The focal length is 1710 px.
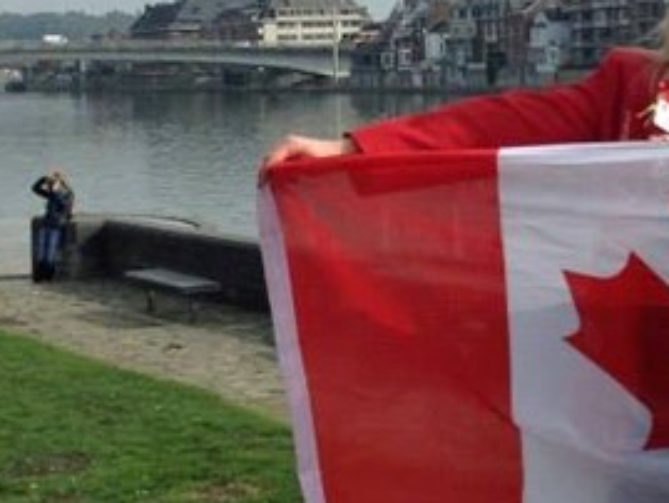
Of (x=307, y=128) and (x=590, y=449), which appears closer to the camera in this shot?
(x=590, y=449)

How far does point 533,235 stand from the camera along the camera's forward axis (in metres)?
3.70

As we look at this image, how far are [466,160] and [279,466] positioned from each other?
611cm

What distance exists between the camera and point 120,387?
42.5 ft

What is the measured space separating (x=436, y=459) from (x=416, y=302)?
13.9 inches

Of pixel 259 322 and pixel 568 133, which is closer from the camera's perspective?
pixel 568 133

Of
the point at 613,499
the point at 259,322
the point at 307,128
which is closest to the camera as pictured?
the point at 613,499

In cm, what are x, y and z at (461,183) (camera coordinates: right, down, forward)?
(28, -15, 374)

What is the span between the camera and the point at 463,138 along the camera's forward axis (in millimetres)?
3729

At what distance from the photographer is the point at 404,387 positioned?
3849 millimetres

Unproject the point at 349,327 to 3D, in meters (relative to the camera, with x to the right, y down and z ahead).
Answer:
(0.04, 0.17, 3.86)

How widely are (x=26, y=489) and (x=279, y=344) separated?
223 inches

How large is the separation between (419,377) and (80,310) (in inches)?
612

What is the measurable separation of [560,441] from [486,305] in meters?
0.35

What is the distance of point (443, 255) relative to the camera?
3788mm

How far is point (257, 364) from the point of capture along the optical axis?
14310mm

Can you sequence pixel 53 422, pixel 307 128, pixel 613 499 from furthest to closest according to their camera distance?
pixel 307 128, pixel 53 422, pixel 613 499

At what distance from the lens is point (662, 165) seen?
3507mm

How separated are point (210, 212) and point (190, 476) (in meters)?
30.5

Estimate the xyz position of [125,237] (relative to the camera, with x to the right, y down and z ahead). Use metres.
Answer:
(-2.63, -0.18, 22.01)

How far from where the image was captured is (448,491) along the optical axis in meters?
3.83

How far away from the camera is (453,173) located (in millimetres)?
3725

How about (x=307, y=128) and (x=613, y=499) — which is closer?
(x=613, y=499)
